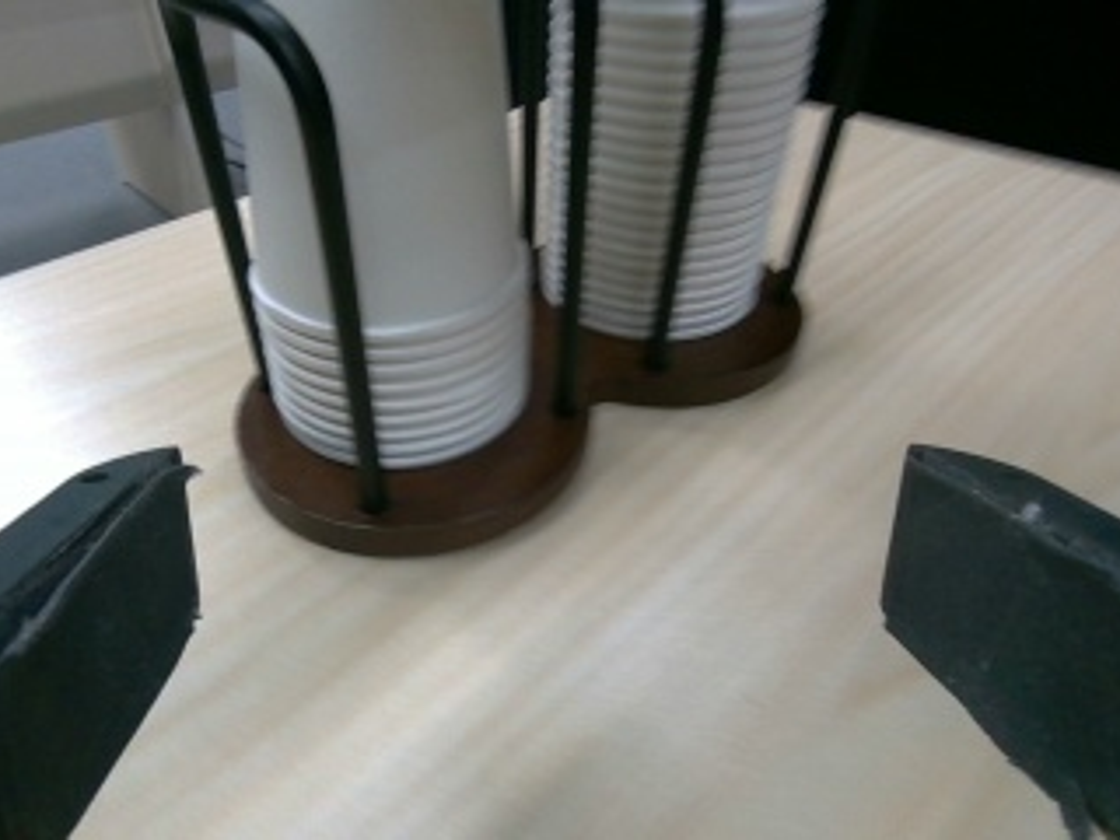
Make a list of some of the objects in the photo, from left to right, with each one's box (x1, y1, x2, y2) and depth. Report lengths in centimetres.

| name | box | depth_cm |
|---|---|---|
| white paper cup stack | [234, 0, 528, 469] | 15.2 |
| brown wooden cup holder | [234, 270, 802, 556] | 20.0 |
| white paper cup stack | [542, 0, 822, 340] | 19.7 |

